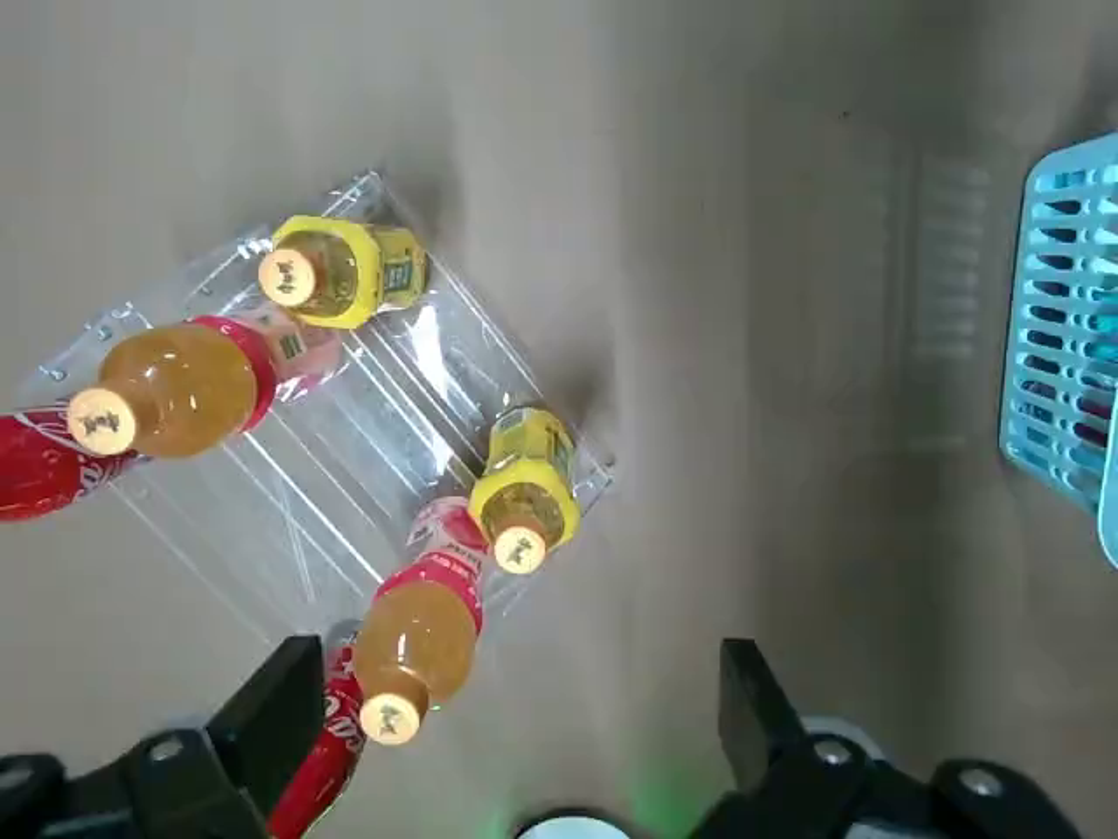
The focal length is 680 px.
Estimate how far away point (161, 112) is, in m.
0.513
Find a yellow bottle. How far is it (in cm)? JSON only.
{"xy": [336, 271], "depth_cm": 35.8}
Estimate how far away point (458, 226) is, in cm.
53.7
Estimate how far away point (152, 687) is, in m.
0.647
